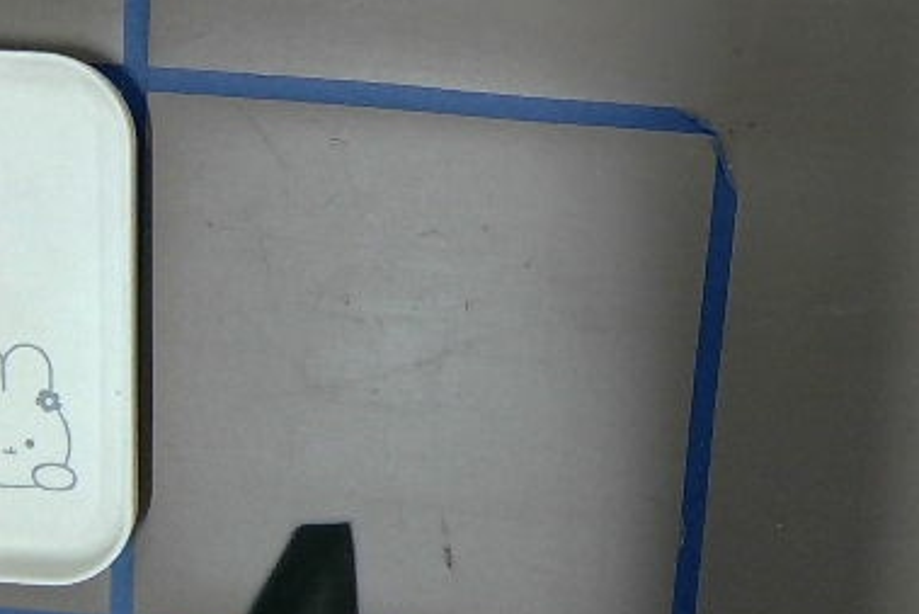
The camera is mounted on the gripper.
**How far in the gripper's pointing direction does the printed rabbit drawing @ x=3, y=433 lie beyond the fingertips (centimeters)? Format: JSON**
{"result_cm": 30.1}

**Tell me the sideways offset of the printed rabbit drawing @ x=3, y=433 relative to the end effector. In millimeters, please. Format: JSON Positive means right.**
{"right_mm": -275}

